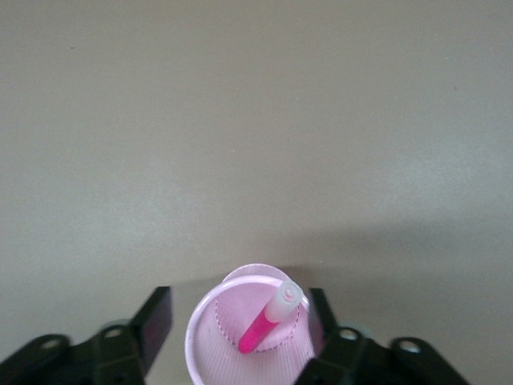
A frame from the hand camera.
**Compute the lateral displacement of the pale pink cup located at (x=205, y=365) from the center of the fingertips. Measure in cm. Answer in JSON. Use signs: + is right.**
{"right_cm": -3}

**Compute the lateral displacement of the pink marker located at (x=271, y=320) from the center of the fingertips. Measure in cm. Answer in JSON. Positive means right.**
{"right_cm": 2}

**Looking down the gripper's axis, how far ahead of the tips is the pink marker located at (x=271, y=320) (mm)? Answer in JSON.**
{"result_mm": 45}

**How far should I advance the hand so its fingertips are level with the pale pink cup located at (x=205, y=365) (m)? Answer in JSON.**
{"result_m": 0.05}

